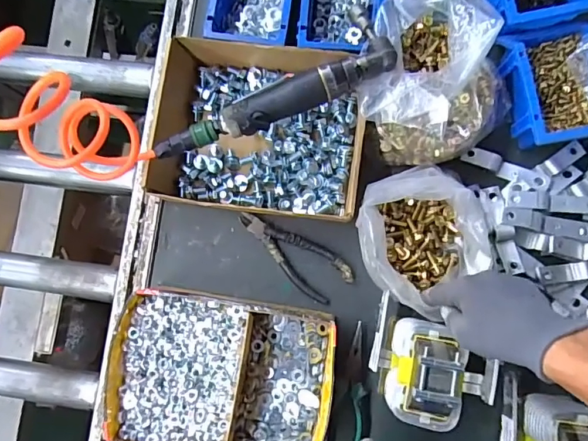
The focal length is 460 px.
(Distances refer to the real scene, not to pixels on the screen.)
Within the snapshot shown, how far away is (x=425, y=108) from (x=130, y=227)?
1.313 feet

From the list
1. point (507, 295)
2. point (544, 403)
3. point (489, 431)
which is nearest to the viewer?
point (507, 295)

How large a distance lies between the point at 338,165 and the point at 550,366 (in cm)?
31.3

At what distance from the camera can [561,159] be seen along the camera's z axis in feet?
1.845

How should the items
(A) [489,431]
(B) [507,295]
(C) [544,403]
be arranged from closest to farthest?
(B) [507,295] → (C) [544,403] → (A) [489,431]

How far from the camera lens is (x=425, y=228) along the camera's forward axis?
557mm

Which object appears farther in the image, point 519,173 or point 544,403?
point 519,173

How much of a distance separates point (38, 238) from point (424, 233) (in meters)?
0.702

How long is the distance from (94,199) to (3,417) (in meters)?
0.465

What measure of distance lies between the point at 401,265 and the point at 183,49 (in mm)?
374

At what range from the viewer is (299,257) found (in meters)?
0.577

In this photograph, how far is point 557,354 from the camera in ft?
1.215

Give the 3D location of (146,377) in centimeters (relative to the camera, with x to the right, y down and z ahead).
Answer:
(-17.2, 18.4, 53.2)

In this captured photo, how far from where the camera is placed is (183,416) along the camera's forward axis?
52.4 centimetres

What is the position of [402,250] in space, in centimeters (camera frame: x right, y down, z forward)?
(13.1, 3.7, 56.0)

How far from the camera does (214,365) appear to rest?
53.4 centimetres

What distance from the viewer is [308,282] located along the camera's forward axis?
0.577m

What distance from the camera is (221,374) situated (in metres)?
0.535

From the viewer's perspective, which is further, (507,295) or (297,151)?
(297,151)

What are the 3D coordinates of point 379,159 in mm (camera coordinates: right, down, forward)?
(106, -76, 578)

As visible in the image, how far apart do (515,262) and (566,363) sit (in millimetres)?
200

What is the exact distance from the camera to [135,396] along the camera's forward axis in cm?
52.7
